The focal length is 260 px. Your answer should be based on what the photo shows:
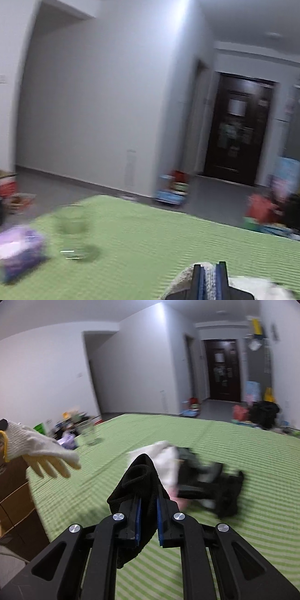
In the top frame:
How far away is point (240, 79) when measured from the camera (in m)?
4.807

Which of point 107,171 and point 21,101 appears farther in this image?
point 21,101

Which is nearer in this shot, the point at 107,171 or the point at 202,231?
the point at 202,231

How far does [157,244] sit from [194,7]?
11.174 ft

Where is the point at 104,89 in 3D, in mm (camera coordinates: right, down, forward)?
(-615, -813, 3349)

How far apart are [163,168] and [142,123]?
2.227 ft

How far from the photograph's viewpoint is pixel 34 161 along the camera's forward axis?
3.953 metres

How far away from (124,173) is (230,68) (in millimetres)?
3144

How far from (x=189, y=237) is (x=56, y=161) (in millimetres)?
3408

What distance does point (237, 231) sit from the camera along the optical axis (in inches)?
30.78

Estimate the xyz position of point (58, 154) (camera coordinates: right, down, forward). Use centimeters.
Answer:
(-137.9, 1.0, 372.1)

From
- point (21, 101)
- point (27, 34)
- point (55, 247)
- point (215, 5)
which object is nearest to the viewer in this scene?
point (55, 247)

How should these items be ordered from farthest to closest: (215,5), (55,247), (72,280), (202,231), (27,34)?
(215,5)
(27,34)
(202,231)
(55,247)
(72,280)

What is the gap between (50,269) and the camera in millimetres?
488

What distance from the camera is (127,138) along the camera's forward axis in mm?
3247

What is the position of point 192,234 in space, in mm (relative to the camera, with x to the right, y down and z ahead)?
(125, 252, 732)

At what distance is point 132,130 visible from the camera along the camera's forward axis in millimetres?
3214

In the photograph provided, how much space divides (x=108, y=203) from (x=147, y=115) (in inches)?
89.88

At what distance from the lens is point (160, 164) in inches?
129.34

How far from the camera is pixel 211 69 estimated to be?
4.770m

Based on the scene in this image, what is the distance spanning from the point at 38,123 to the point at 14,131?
674 millimetres

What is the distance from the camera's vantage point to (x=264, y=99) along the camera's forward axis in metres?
4.638

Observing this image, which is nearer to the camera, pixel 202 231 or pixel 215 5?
pixel 202 231
